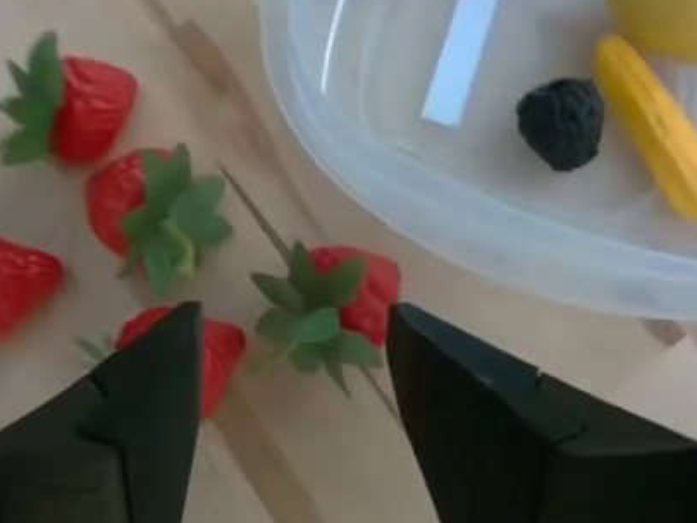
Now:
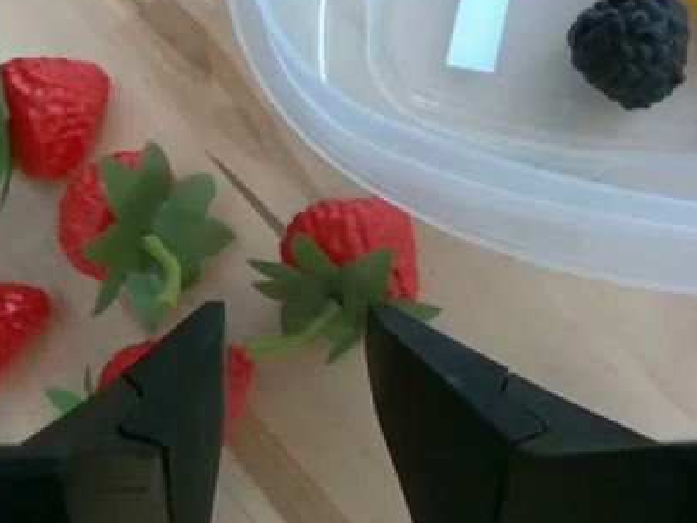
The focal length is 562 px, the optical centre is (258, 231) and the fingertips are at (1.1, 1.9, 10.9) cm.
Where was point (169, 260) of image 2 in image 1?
[185, 242]
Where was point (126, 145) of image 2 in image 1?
[147, 142]
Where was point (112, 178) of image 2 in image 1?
[150, 168]
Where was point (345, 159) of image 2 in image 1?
[346, 179]
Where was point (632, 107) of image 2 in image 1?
[559, 169]
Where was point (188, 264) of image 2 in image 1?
[197, 248]
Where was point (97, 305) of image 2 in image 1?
[121, 270]
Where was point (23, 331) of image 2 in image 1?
[40, 290]
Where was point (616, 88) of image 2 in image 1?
[549, 153]
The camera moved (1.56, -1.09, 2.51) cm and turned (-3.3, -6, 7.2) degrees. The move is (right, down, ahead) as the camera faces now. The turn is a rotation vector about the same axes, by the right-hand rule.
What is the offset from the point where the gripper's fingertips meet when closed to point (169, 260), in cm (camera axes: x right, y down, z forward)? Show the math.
Match in image 1: (185, 242)
Lens distortion: small
Without the rotation = (185, 242) rotated by (3.3, 6, -7.2) degrees = (244, 215)
Disparity in x = 244 - 169 = 75 px
Pixels from centre = 244 - 258 = -14 px
Depth = (focal length * move right - pixels from centre * move ahead) / disparity = (562 * 1.56 - (-14) * 2.51) / 75 = (876.72 - (-35.14)) / 75 = 911.86 / 75 = 12.2 cm
Right of the camera = (x - centre x) * depth / focal length = (169 - 258) * 12.2 / 562 = -1.9 cm
Down from the camera = (y - centre y) * depth / focal length = (260 - 231) * 12.2 / 562 = 0.6 cm
Offset = (right, down, depth) - fingertips = (-1.9, 0.6, 12.2) - (1.1, 1.9, 10.9) = (-3.0, -1.3, 1.3) cm
Would closing now pinch that exact spot? no
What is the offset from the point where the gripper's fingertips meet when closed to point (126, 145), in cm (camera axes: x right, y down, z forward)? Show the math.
Match in image 1: (147, 142)
Lens distortion: small
Without the rotation = (147, 142) rotated by (3.3, 6, -7.2) degrees = (194, 121)
Disparity in x = 194 - 126 = 68 px
Pixels from centre = 194 - 258 = -64 px
Depth = (focal length * move right - pixels from centre * move ahead) / disparity = (562 * 1.56 - (-64) * 2.51) / 68 = (876.72 - (-160.64)) / 68 = 1037.36 / 68 = 15.3 cm
Right of the camera = (x - centre x) * depth / focal length = (126 - 258) * 15.3 / 562 = -3.6 cm
Down from the camera = (y - centre y) * depth / focal length = (145 - 231) * 15.3 / 562 = -2.3 cm
Offset = (right, down, depth) - fingertips = (-3.6, -2.3, 15.3) - (1.1, 1.9, 10.9) = (-4.7, -4.2, 4.4) cm
Would closing now pinch that exact spot? no
